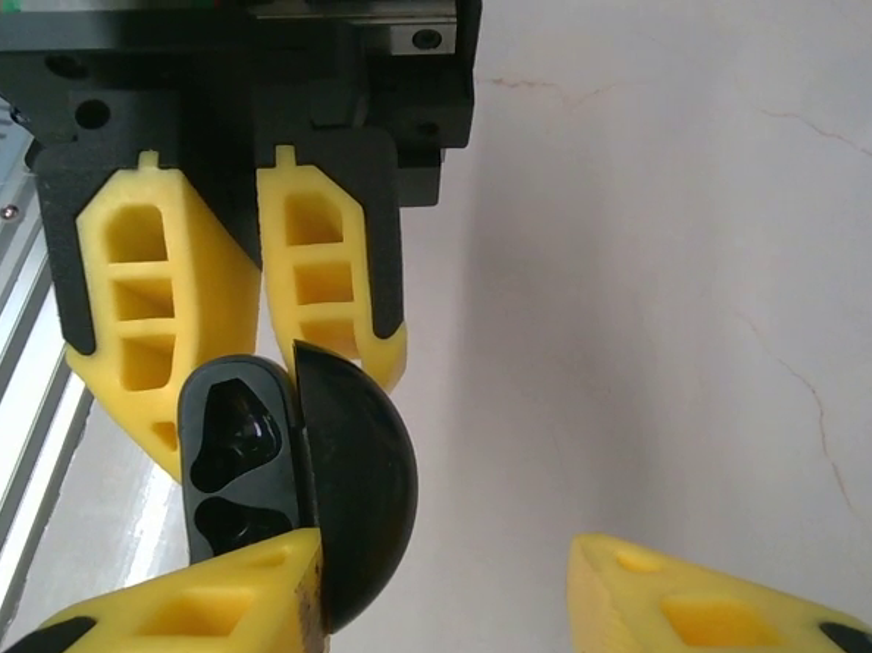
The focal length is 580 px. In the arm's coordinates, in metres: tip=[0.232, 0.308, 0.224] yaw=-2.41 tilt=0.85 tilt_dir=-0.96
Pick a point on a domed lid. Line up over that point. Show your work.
Domed lid: at (364, 470)
Where the gripper would land: (395, 572)
Error right in the image ≈ -0.015 m
Error up in the image ≈ 0.013 m
Image right, in the arm's axes = (cos(yaw), sin(yaw)) = (cos(-2.41), sin(-2.41)) = (-0.744, -0.668)
Image up, in the arm's axes = (-sin(yaw), cos(yaw)) = (0.668, -0.744)
Move = error right × image right + error up × image up = -0.015 × (-0.744, -0.668) + 0.013 × (0.668, -0.744) = (0.020, 0.000) m
Target = tip + move = (0.232, 0.308) + (0.020, 0.000) = (0.252, 0.308) m
Length of the move = √(0.020² + 0.000²) = 0.02000 m
Lined up to begin with (within 0.02 m)? 0.02000 ≥ 0.02, so no
